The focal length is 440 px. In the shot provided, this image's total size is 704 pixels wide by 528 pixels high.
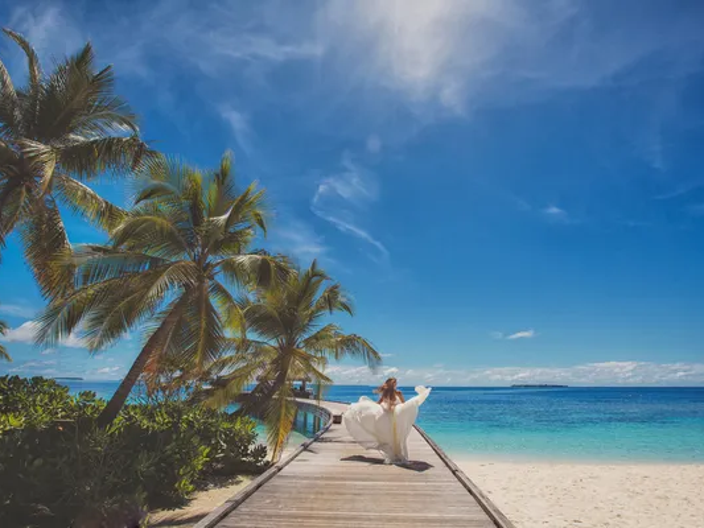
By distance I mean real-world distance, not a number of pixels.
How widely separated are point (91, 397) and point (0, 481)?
4.25 metres

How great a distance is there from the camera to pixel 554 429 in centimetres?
2821

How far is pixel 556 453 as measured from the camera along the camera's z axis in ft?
61.1

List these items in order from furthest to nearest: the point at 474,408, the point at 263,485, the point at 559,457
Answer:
the point at 474,408 → the point at 559,457 → the point at 263,485

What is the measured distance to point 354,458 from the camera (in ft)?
26.7

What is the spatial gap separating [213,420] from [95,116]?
7.33m

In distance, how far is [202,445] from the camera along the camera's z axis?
30.7 ft

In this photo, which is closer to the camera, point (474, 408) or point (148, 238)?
point (148, 238)

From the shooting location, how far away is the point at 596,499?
1069 centimetres

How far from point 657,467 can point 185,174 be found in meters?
18.1

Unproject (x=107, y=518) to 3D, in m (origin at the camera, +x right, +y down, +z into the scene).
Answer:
(-3.30, 3.44, 6.05)

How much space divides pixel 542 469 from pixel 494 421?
65.0 ft

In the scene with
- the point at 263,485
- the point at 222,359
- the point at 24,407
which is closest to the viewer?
the point at 263,485

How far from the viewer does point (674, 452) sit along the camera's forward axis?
1892cm

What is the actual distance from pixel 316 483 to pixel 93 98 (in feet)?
30.2

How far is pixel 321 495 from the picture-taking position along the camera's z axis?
5.50 m

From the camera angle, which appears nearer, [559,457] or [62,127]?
[62,127]

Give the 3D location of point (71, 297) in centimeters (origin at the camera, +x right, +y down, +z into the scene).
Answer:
(-505, 61, 812)

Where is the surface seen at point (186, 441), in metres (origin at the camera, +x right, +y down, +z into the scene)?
(-3.17, 3.42, 8.55)

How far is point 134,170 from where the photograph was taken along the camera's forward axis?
9.80 metres

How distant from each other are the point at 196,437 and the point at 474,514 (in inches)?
239

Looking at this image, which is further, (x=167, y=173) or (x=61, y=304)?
(x=167, y=173)

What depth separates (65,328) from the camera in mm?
8795
